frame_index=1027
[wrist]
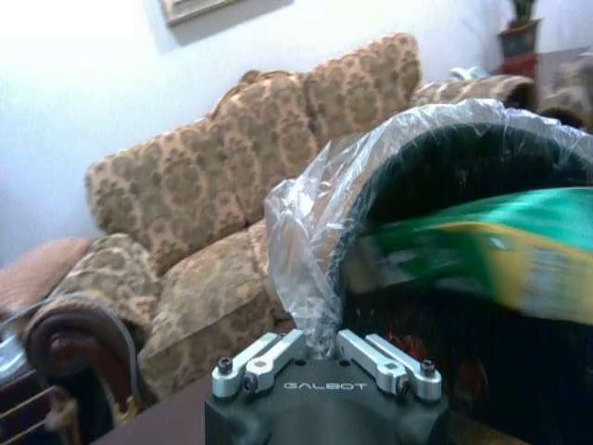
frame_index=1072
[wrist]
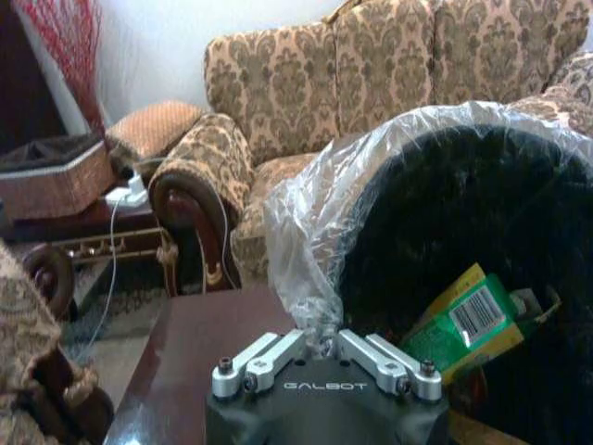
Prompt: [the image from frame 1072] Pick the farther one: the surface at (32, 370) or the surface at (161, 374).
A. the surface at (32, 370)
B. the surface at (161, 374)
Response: A

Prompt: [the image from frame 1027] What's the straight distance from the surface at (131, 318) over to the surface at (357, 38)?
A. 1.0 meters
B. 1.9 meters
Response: B

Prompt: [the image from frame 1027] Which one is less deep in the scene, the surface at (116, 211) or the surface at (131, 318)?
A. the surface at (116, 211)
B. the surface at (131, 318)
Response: B

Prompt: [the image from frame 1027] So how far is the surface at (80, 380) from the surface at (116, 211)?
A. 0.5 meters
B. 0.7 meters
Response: B

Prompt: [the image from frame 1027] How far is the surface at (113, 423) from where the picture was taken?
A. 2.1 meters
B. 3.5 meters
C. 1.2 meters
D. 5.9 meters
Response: C

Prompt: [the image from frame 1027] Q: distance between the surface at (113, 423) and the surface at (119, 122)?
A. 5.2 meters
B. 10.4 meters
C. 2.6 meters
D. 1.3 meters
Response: D

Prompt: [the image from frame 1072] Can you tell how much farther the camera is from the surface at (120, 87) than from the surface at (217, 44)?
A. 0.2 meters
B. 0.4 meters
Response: B

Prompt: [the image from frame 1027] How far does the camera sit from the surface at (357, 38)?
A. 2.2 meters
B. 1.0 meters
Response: A

